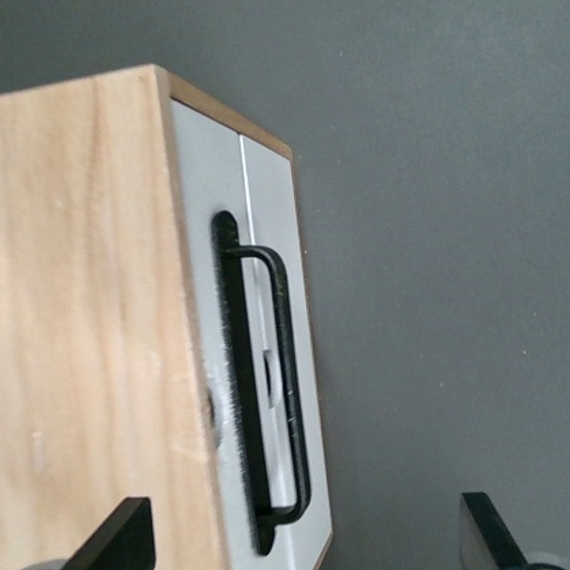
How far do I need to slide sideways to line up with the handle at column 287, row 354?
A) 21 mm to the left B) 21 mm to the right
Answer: A) 21 mm to the left
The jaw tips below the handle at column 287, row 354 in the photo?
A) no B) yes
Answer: B) yes
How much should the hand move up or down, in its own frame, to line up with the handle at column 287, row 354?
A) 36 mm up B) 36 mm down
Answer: A) 36 mm up
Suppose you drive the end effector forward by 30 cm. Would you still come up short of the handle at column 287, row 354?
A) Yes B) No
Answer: B) No
